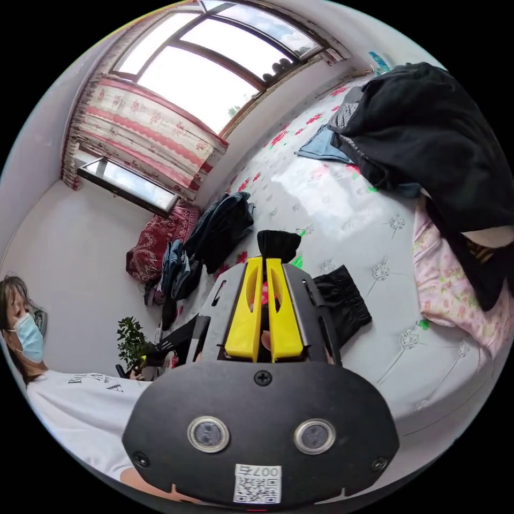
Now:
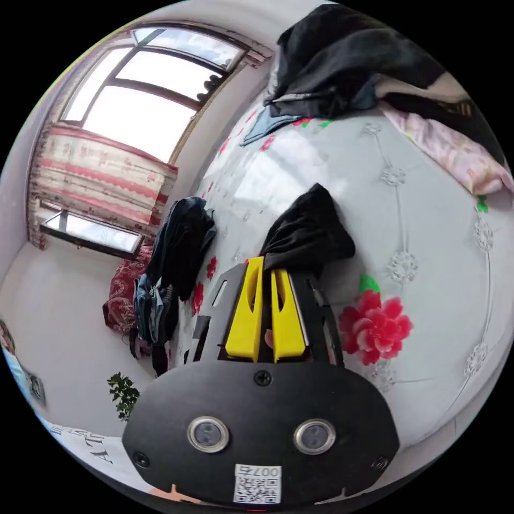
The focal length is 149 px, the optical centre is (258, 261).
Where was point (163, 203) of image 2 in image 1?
[206, 172]
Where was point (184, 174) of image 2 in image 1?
[234, 149]
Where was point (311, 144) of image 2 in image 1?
[349, 204]
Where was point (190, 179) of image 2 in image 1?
[238, 156]
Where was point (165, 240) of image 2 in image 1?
[208, 225]
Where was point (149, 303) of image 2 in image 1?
[178, 267]
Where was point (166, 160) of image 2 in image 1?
[218, 132]
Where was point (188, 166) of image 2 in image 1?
[239, 142]
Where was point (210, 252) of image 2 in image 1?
[243, 246]
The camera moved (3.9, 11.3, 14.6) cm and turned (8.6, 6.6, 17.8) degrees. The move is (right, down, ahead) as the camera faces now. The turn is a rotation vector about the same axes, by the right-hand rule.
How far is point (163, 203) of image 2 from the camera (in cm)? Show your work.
Same point in image 1: (206, 172)
Lens distortion: too large to triangulate
Depth ≈ 162.1 cm
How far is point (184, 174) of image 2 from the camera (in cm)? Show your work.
Same point in image 1: (234, 149)
Lens distortion: too large to triangulate
Depth ≈ 154.5 cm
